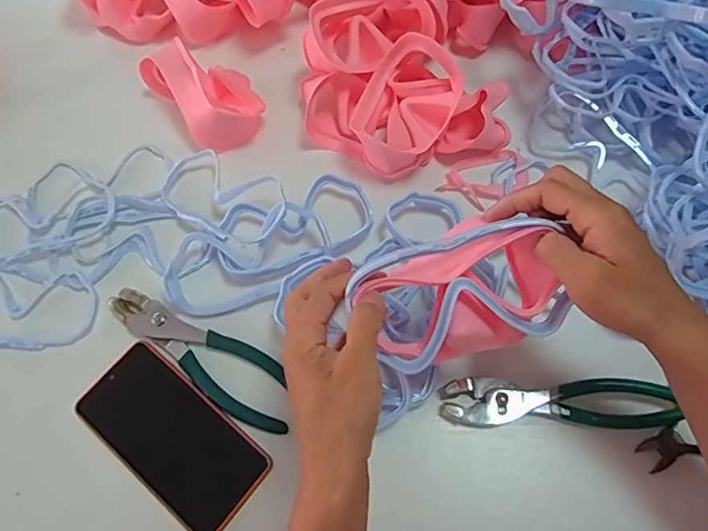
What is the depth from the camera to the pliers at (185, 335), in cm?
46.2
